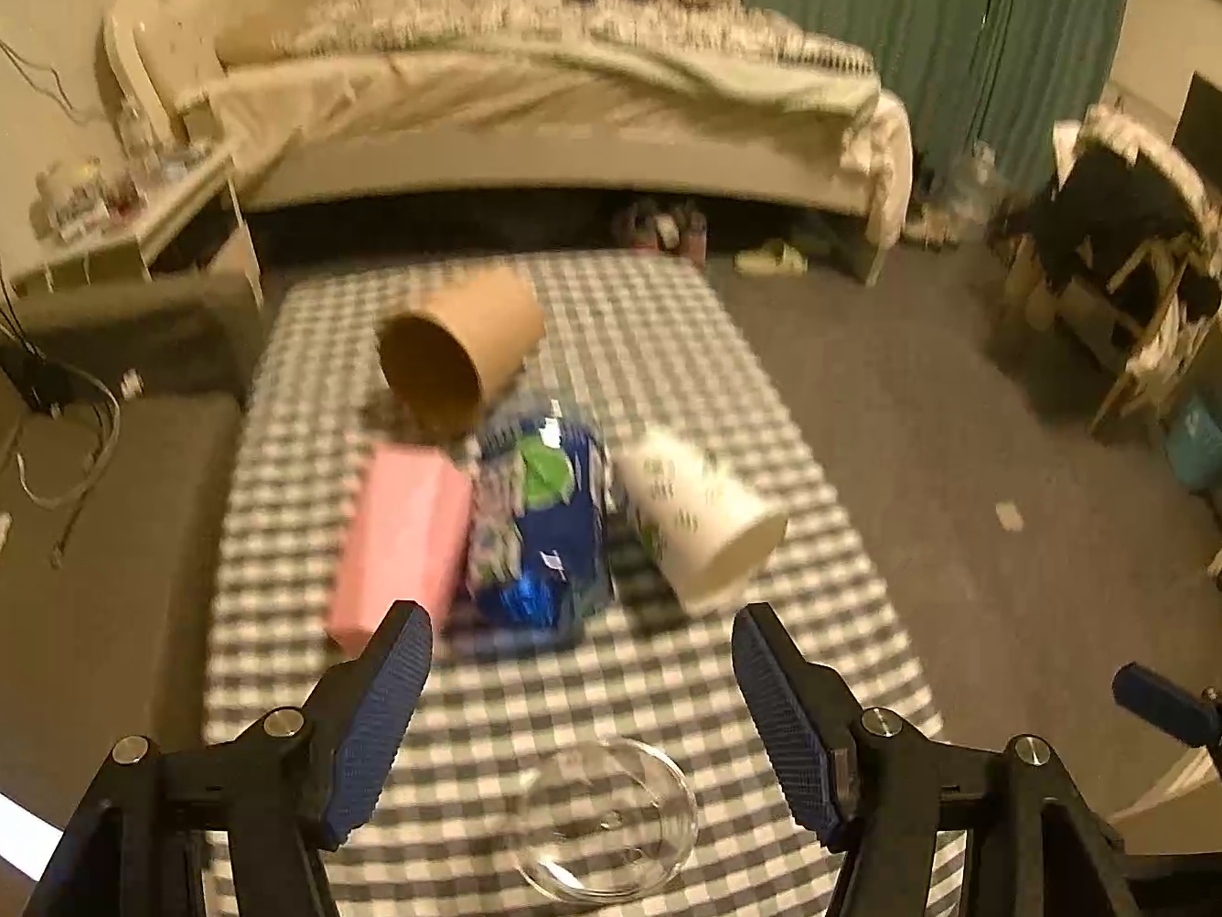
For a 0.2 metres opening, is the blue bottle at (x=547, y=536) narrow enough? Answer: Yes
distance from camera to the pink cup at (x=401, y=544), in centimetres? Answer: I'd say 25.1 centimetres.
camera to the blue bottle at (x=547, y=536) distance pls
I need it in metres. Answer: Looks like 0.248 metres.
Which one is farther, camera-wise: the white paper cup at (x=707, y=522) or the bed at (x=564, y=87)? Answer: the bed
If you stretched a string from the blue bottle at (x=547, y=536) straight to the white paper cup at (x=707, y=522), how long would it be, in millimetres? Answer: Roughly 75 millimetres.
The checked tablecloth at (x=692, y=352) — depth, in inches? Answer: About 17.2 inches.
